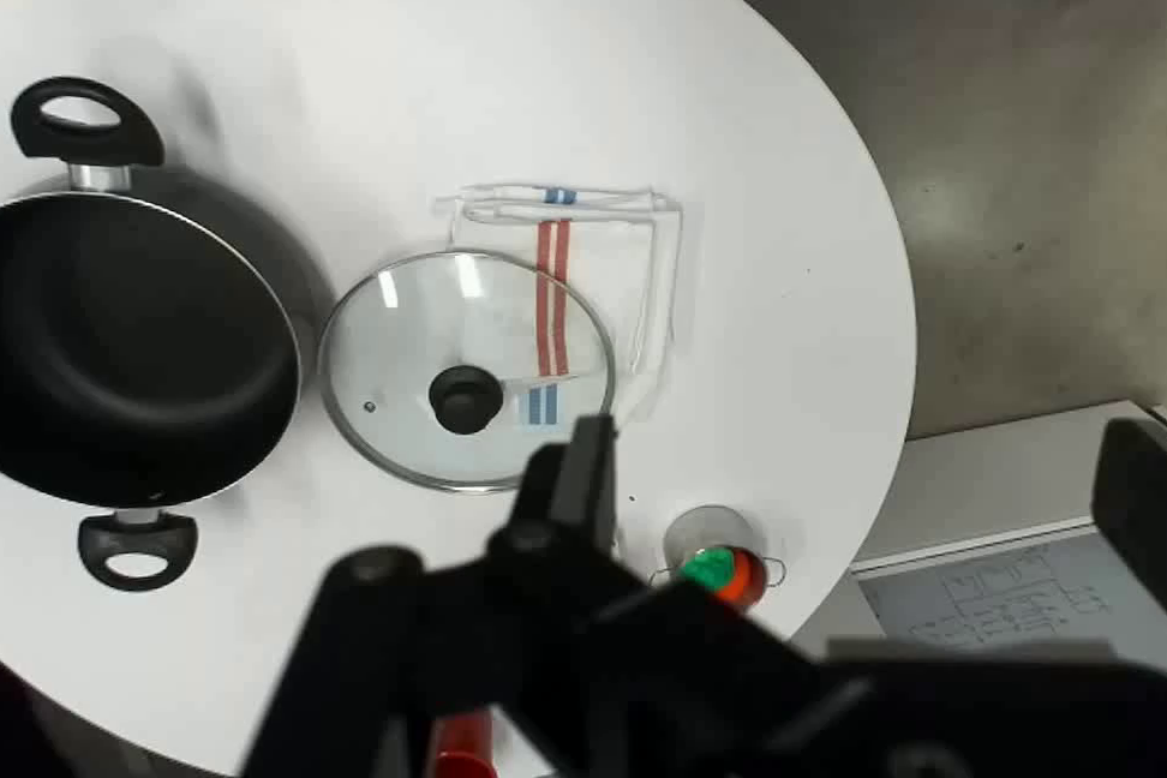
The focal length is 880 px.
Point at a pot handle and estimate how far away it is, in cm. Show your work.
Pixel: (123, 143)
Edges: (85, 165), (91, 81)
Span in pixels = sqrt((91 - 85)^2 + (165 - 81)^2) = 84 px
Real span ≈ 5.4 cm
Distance = focal length * real span / span in pixels = 880 * 5.4 / 84 = 56.6 cm
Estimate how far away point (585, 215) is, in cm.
68.9
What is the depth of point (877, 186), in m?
0.763
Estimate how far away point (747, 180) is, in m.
0.740
